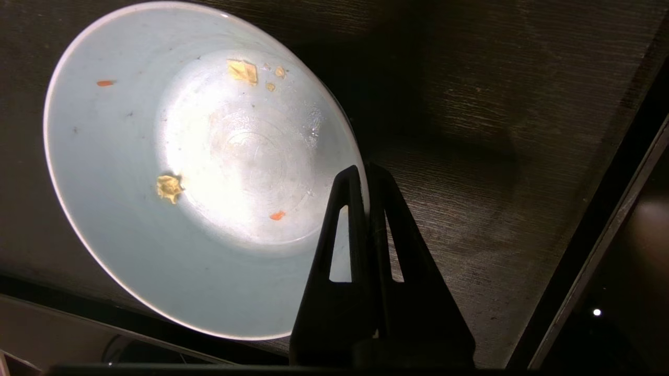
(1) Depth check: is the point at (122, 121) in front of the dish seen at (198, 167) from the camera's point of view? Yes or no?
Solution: Yes.
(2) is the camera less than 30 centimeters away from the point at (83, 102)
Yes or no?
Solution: Yes.
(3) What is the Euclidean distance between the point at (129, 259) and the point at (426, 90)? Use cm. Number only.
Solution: 14.5
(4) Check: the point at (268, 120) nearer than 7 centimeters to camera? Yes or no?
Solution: No.
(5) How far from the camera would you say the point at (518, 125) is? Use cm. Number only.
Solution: 13.3
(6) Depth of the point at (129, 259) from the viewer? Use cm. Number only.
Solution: 14.5
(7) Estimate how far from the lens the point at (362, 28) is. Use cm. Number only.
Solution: 13.1
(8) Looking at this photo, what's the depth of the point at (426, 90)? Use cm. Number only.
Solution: 13.5
